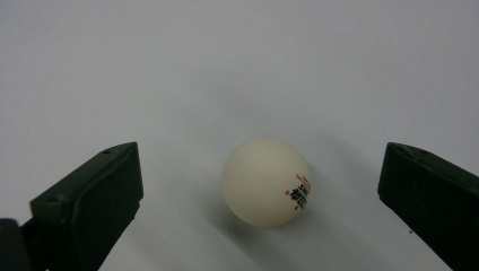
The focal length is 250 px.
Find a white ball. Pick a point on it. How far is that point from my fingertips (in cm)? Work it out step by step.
Where the fingertips would meet: at (258, 149), depth ≈ 11.2 cm
White ball: at (267, 172), depth ≈ 9.5 cm
Ahead = object depth − fingertip depth = 9.5 − 11.2 = -1.7 cm
Right of the fingertips ≈ 0.2 cm
Down from the fingertips ≈ 0.8 cm
Distance = √(ahead² + right² + down²) = √((-1.7)² + 0.2² + 0.8²) = 1.9 cm
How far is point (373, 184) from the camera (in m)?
0.13
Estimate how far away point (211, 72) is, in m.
0.16
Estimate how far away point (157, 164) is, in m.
0.14
